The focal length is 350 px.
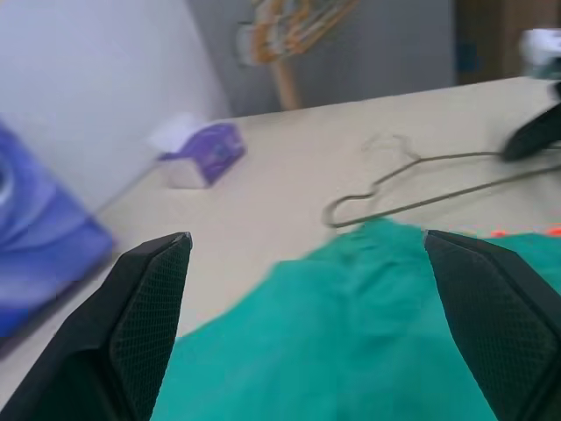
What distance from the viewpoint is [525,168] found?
0.347 metres

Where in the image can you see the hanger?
(422, 204)

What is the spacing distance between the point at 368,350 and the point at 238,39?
555 mm

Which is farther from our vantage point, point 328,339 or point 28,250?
point 28,250

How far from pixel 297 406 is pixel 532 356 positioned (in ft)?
0.575

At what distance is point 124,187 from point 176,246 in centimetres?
63.3

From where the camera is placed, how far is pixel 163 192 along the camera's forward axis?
0.612 m

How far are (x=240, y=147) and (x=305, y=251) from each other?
0.325m

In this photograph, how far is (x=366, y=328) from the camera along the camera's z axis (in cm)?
23.3

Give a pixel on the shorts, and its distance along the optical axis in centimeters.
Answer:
(351,350), 22.4 centimeters

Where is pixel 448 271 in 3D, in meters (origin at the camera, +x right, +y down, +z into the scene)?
(0.045, 0.017, 0.091)

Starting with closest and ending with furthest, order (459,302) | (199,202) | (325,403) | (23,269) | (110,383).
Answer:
(110,383) < (459,302) < (325,403) < (23,269) < (199,202)

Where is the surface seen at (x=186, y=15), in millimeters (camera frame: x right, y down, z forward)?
(-223, -457, 806)

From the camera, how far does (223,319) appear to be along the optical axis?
0.975 feet

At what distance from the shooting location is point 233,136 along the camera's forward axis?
24.03 inches

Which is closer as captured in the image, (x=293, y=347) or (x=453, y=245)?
(x=453, y=245)

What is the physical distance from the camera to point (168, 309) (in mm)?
83

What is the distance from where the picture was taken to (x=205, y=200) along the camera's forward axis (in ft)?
1.753

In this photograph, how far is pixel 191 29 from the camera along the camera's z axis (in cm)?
82.0
